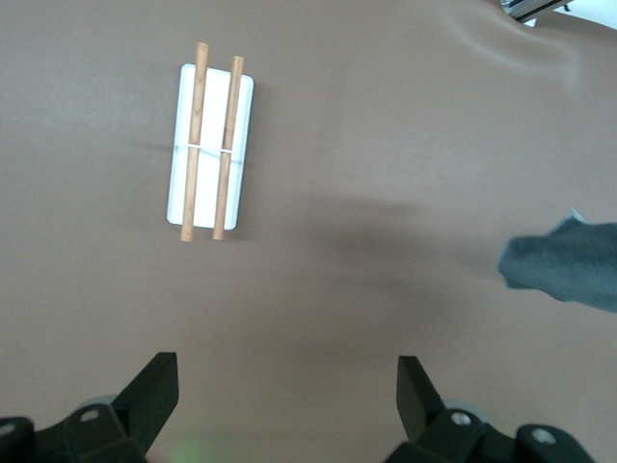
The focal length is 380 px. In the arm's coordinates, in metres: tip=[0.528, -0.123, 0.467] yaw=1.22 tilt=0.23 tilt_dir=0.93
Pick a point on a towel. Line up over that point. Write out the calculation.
Towel: at (568, 265)
Spot straight below the gripper: (241, 231)
Offset right in the picture ≈ 0.326 m
Offset up in the picture ≈ -0.010 m
Picture right, in the arm's axes = (cos(yaw), sin(yaw)) = (cos(1.22), sin(1.22)) = (0.344, 0.939)
Picture up, in the arm's axes = (-sin(yaw), cos(yaw)) = (-0.939, 0.344)
Move = offset right × picture right + offset up × picture up = 0.326 × (0.344, 0.939) + (-0.010) × (-0.939, 0.344) = (0.122, 0.303) m
Target = tip + move = (0.528, -0.123) + (0.122, 0.303) = (0.650, 0.180) m
Length of the move = √(0.122² + 0.303²) = 0.327 m
Lined up already (within 0.02 m)? 0.327 ≥ 0.02, so no
